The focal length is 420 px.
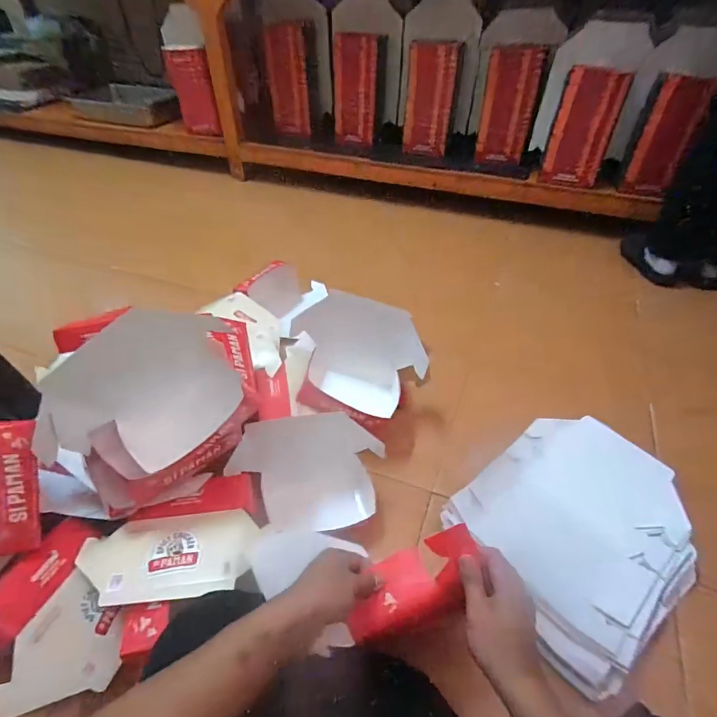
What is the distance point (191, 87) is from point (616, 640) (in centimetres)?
236.2

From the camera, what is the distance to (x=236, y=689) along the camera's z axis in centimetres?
34.8

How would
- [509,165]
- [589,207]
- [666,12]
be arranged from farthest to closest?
[509,165], [589,207], [666,12]

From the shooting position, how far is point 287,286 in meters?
1.231

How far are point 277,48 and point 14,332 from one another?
1549 mm

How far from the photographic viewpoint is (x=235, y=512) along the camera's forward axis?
669mm

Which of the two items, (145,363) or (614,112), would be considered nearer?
(145,363)

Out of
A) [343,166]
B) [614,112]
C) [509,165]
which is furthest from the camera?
[343,166]

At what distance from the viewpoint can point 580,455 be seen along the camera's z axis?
2.640 ft

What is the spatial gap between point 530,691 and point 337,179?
2047 mm

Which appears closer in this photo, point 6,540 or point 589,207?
point 6,540

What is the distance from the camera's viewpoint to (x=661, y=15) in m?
1.241

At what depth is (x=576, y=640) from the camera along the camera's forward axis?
601 millimetres

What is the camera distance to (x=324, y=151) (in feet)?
6.705

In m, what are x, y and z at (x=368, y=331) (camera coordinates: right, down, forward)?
(0.021, -0.057, 0.887)

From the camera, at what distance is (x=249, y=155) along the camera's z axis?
6.686 ft

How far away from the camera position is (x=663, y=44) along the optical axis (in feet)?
4.178

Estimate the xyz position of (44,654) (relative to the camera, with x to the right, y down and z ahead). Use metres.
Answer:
(-0.402, 0.379, 0.543)

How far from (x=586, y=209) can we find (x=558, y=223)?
106 mm

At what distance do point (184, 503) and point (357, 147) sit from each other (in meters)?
1.801

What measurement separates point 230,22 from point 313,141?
0.544 meters

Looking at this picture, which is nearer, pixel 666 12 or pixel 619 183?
pixel 666 12

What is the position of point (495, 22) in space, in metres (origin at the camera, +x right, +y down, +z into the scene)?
(0.493, -1.210, 1.531)
